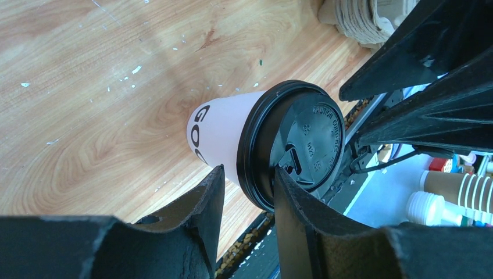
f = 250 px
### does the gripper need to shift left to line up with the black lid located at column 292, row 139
No.

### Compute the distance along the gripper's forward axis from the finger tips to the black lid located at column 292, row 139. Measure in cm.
Approximately 1.7 cm.

